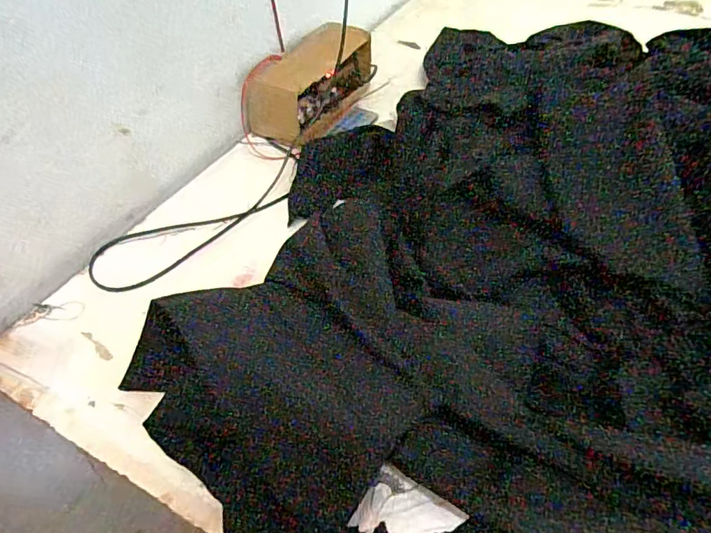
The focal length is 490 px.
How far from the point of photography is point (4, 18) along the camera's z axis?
35.0cm

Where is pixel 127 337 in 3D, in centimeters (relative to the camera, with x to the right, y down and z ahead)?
(-19.8, 6.1, 42.7)

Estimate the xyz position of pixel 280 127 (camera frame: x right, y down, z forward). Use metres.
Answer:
(-0.087, -0.161, 0.569)

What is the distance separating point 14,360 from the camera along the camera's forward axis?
40.3 centimetres

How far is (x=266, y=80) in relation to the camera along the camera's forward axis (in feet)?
1.820

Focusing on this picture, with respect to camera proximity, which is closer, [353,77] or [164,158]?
[164,158]

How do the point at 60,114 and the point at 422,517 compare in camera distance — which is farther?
the point at 60,114

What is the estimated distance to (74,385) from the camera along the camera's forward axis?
396 millimetres

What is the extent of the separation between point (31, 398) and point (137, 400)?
83 millimetres

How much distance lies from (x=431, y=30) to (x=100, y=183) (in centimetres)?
58.8

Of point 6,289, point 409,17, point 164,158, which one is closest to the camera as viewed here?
point 6,289

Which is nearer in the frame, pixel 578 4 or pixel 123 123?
pixel 123 123

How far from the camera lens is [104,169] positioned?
0.468 metres

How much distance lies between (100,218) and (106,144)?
0.236 feet

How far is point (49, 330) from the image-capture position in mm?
423

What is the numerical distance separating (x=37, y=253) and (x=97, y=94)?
15.0cm

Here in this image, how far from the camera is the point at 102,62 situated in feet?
1.417

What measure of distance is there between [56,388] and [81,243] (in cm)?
14.4

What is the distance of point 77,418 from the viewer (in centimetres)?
37.9

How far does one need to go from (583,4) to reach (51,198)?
0.891m

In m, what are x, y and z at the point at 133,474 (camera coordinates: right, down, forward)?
(-0.158, 0.148, 0.349)

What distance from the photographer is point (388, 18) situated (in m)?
0.819

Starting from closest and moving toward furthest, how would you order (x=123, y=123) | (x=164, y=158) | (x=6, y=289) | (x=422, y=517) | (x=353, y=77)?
(x=422, y=517) < (x=6, y=289) < (x=123, y=123) < (x=164, y=158) < (x=353, y=77)
